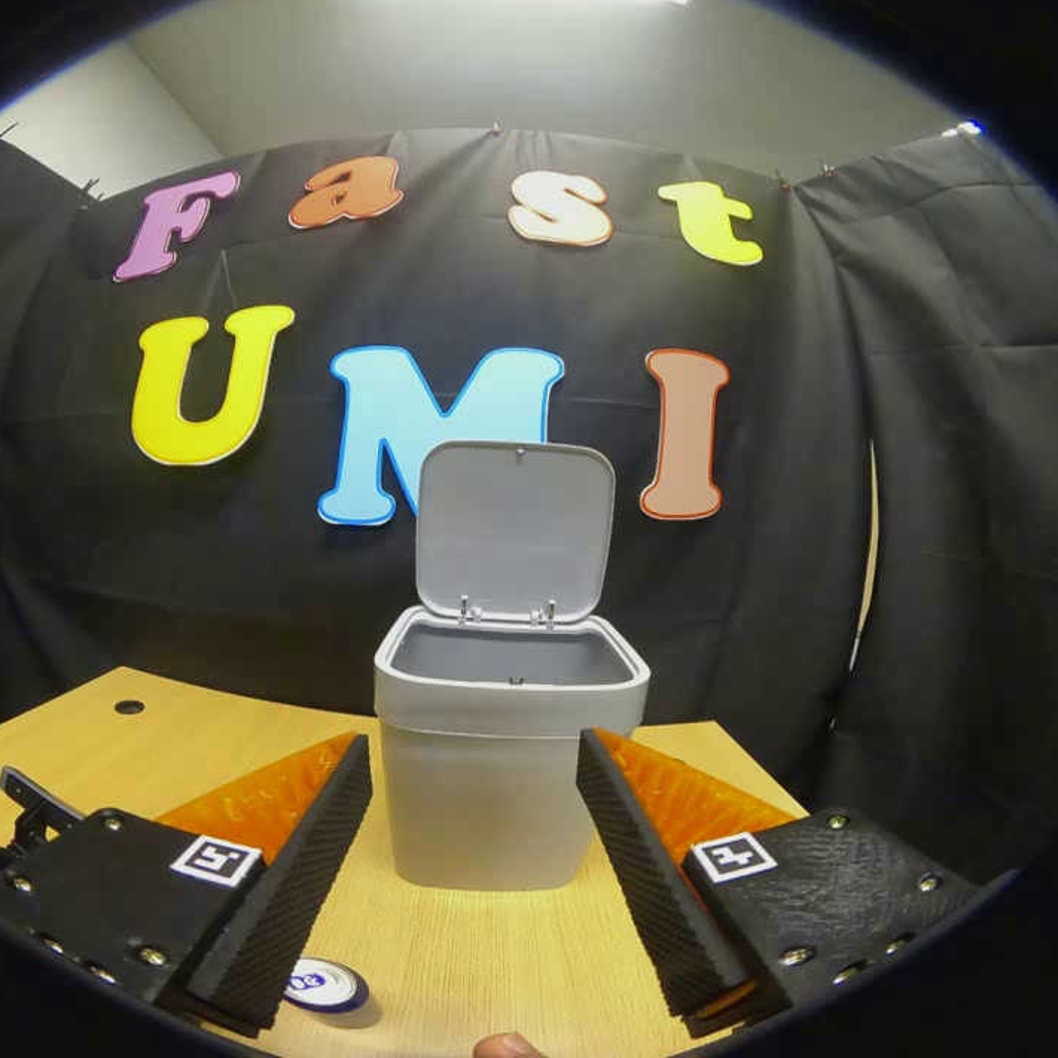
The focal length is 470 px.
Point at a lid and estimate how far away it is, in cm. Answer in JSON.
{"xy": [518, 497], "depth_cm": 45.0}
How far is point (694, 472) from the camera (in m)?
0.67
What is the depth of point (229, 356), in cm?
63.7
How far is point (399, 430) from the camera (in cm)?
64.5
